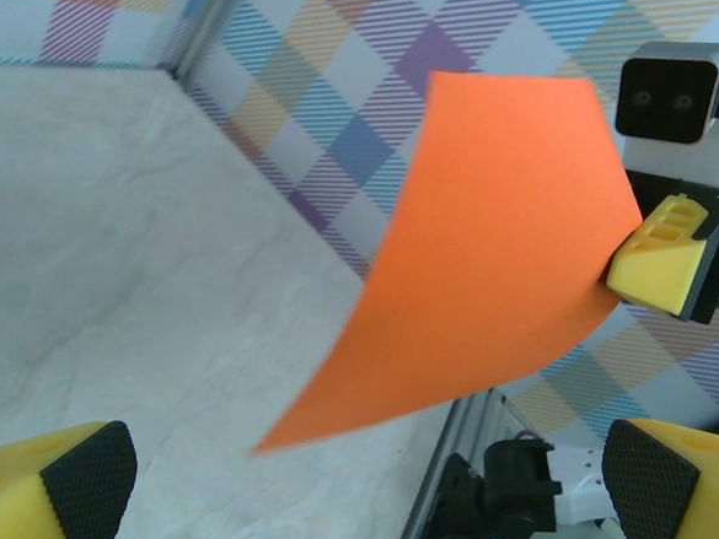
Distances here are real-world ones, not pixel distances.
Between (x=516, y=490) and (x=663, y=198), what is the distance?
0.336 metres

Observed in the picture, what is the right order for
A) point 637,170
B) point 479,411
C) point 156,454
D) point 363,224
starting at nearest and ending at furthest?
point 637,170
point 156,454
point 479,411
point 363,224

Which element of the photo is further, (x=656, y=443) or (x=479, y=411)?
(x=479, y=411)

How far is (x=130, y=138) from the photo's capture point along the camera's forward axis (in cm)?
63.5

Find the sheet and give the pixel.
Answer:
[492, 274]

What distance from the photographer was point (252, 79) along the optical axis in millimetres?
826

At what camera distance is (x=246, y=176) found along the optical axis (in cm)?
75.4

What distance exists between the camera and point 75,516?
77 millimetres

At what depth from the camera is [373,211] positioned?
2.693 feet

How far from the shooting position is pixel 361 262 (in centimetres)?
86.0

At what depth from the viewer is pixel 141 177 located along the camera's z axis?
1.973 ft

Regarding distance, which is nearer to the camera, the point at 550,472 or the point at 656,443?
the point at 656,443

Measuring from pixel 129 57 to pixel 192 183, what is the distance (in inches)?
10.64

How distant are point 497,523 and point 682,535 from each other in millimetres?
467

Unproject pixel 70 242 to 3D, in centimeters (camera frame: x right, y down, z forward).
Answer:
(-28.7, -2.7, 47.7)

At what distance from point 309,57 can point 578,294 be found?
0.699m

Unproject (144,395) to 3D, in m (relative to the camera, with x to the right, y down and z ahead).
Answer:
(-0.191, 0.112, 0.429)

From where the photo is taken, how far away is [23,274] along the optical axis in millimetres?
427
